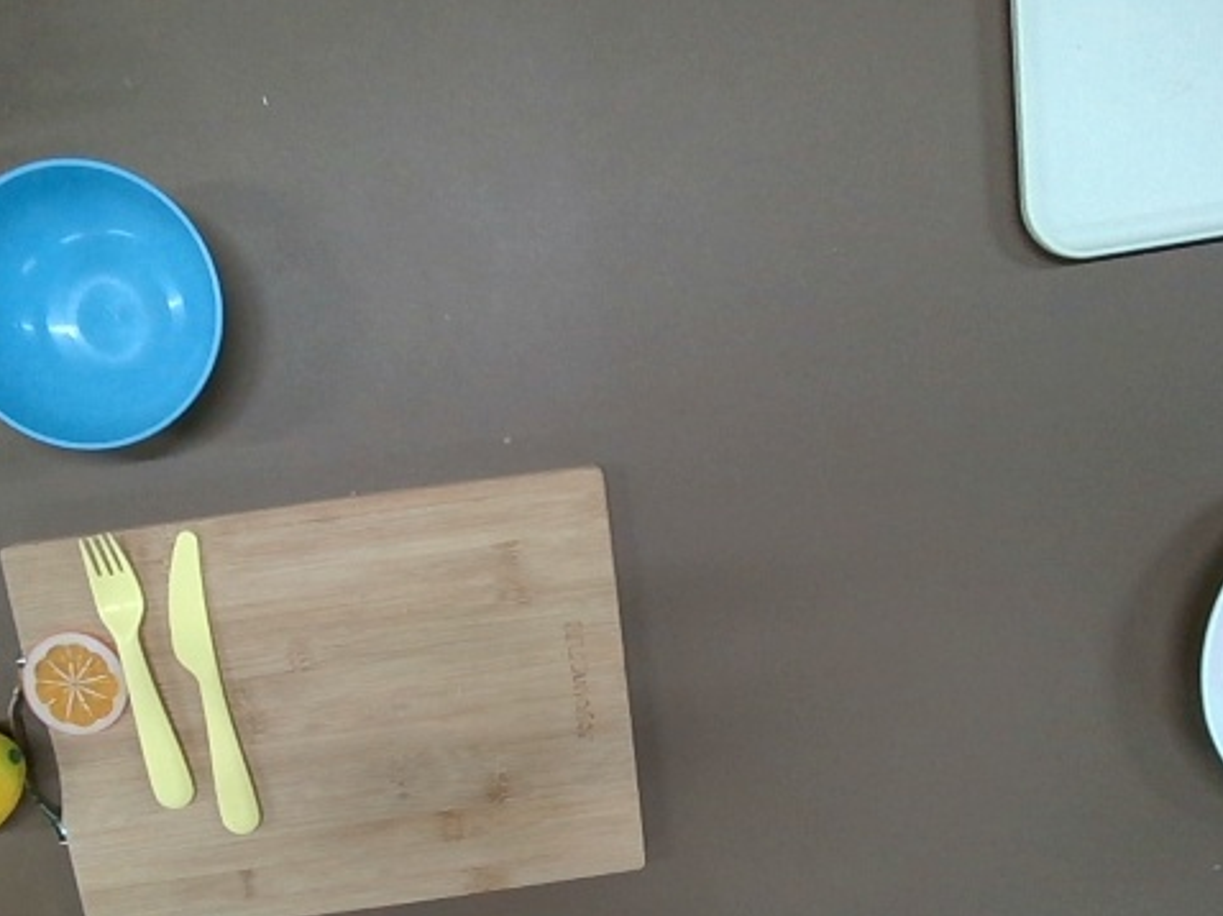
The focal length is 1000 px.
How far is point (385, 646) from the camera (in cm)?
55.2
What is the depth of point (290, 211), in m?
0.52
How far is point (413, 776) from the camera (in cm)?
56.8
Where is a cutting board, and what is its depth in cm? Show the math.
Pixel: (418, 640)
Opposite edges: (52, 744), (622, 666)
Size in pixels = √((622 - 52)² + (744 - 666)²) = 575 px
Physical size ≈ 32.4 cm
Distance from the camera = focal length · physical size / size in pixels = 1000 · 32.4 / 575 = 56.3 cm
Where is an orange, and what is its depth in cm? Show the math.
Pixel: (70, 674)
Opposite edges: (64, 633), (82, 733)
Size in pixels = √((82 - 64)² + (733 - 633)²) = 102 px
Physical size ≈ 5.7 cm
Distance from the camera = focal length · physical size / size in pixels = 1000 · 5.7 / 102 = 55.9 cm
